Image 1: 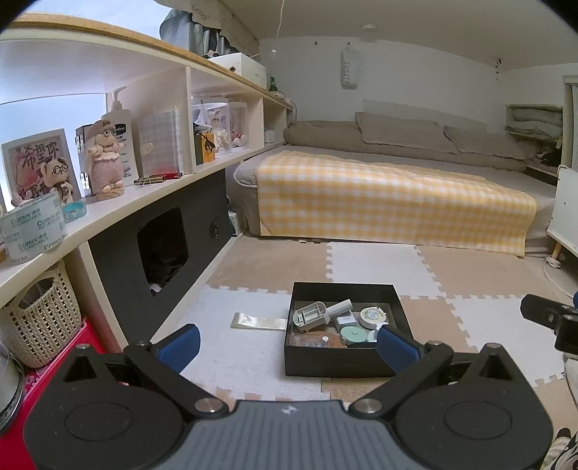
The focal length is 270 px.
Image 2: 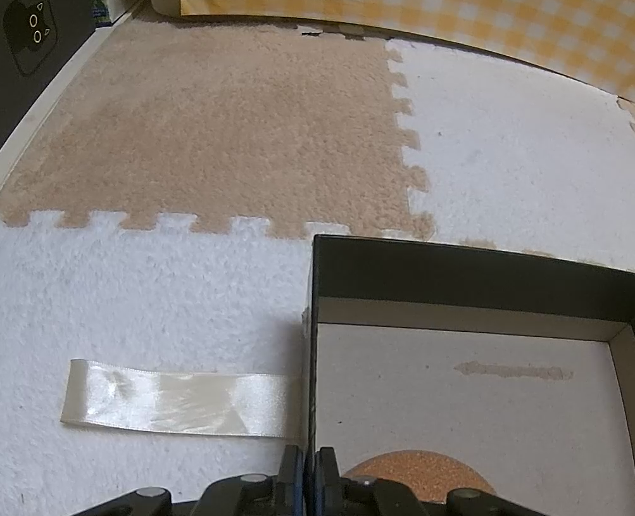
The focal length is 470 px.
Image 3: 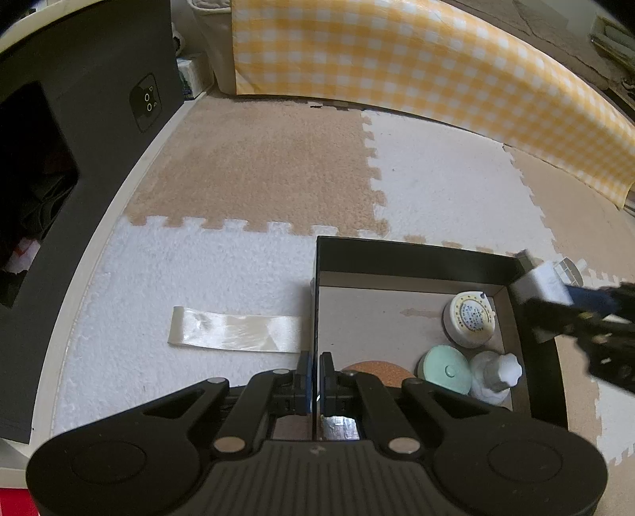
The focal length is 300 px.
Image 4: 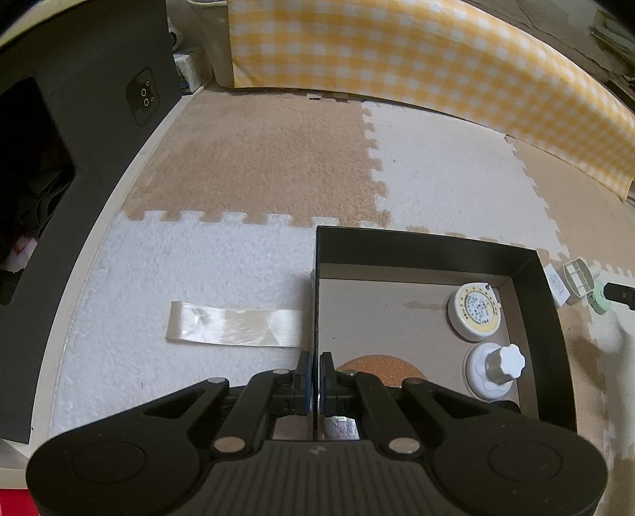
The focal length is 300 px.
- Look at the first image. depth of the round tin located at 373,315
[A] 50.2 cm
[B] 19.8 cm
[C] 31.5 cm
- A
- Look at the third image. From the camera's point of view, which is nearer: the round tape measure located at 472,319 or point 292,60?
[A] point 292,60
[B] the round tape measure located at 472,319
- B
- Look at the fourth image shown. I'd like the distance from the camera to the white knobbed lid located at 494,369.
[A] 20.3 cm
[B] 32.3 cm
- A
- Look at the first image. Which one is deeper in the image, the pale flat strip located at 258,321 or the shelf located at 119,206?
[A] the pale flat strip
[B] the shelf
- A
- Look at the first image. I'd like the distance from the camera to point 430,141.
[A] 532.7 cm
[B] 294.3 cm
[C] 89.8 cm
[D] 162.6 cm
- D
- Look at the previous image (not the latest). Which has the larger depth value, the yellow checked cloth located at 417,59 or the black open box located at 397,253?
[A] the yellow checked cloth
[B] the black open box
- A
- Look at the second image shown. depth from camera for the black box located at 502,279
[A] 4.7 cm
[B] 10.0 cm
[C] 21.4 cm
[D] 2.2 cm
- C
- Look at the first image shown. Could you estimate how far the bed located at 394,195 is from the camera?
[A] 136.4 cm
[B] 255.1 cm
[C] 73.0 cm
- C
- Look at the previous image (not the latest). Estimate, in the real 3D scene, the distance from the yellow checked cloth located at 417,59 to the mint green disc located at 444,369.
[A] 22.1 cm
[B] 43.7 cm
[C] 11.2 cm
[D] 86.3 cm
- B
